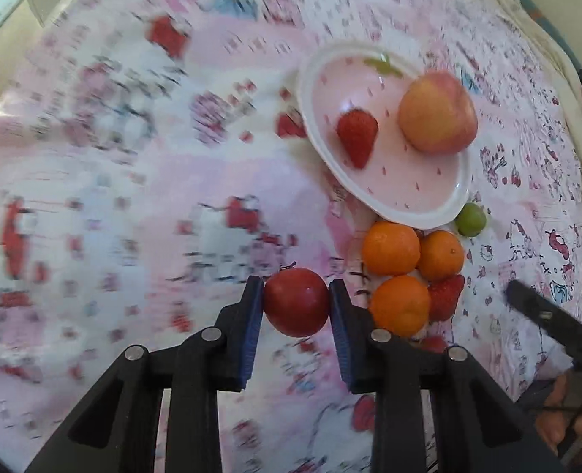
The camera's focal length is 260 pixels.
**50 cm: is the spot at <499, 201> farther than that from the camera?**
no

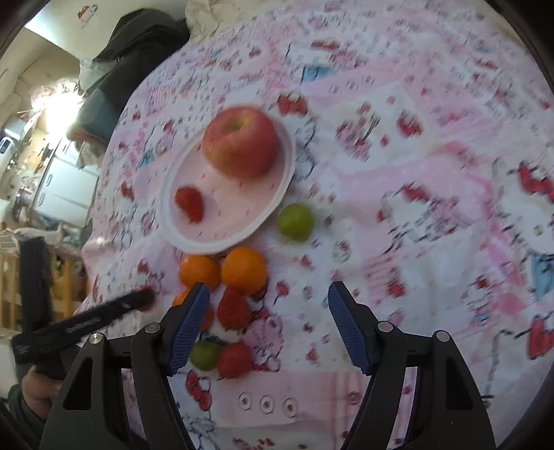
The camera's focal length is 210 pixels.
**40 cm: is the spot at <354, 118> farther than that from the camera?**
no

